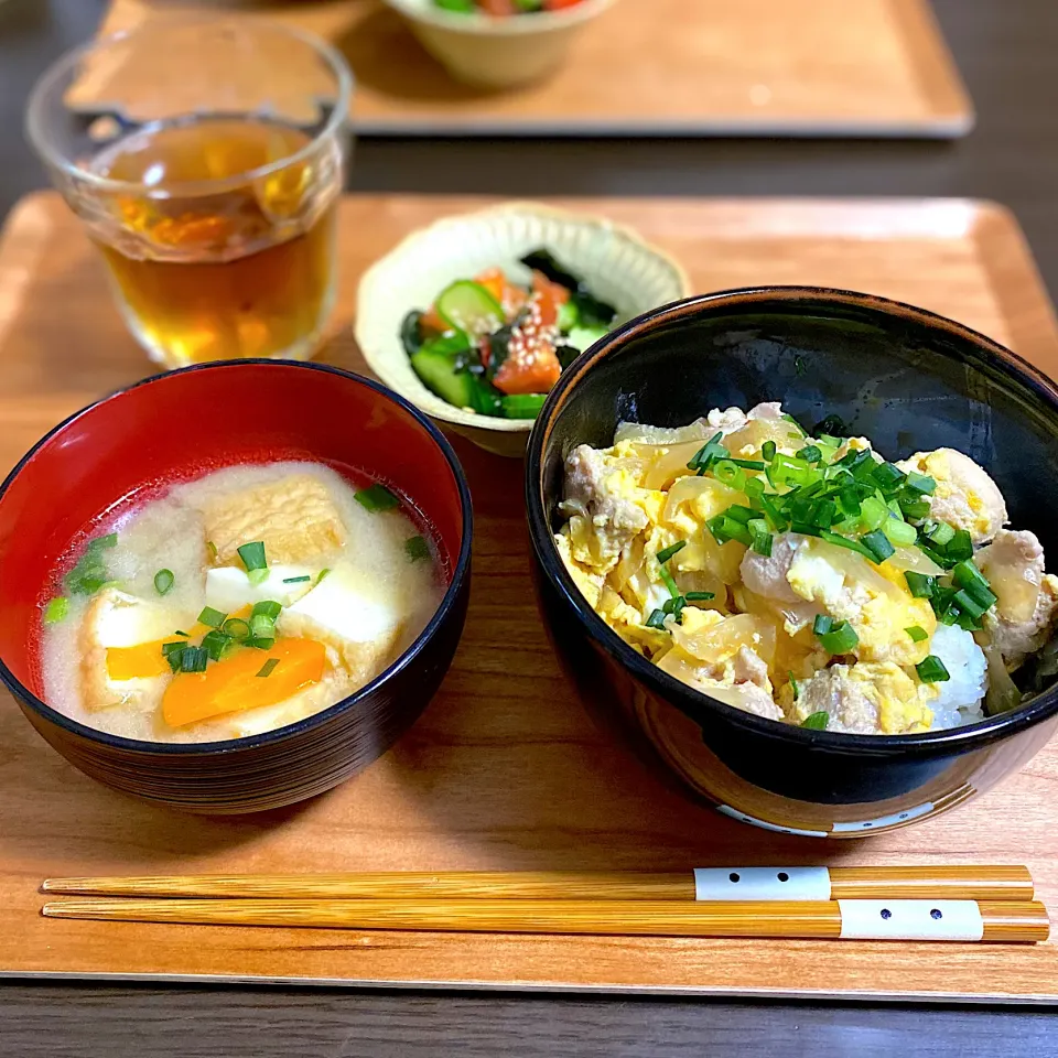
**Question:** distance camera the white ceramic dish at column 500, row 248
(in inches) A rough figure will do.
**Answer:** 19 inches or so.

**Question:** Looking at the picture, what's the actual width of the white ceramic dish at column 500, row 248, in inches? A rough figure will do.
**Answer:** I'd put it at 4 inches.

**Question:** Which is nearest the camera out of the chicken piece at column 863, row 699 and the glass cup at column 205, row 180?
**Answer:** the chicken piece

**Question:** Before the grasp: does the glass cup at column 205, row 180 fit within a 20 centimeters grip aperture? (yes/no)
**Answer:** yes

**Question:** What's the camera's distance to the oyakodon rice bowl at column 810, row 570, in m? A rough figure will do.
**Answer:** I'd say 0.34 meters.

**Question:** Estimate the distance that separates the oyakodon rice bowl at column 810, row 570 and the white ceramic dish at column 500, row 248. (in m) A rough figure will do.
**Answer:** Around 0.19 meters, point to point.

